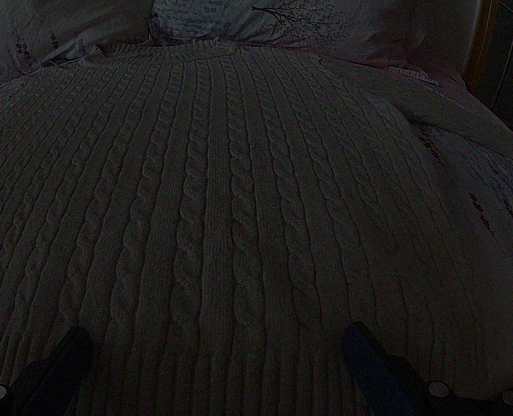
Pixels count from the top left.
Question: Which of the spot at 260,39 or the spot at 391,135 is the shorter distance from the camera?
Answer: The spot at 391,135.

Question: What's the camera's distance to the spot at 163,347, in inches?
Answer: Approximately 4.2 inches.

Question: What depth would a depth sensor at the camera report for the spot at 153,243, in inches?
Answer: Approximately 5.5 inches.

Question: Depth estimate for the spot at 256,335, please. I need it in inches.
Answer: Approximately 4.5 inches.

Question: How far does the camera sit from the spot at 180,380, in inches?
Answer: Approximately 3.8 inches.

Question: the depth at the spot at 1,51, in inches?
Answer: Approximately 11.5 inches.

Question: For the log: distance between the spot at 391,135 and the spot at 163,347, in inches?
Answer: Approximately 9.3 inches.

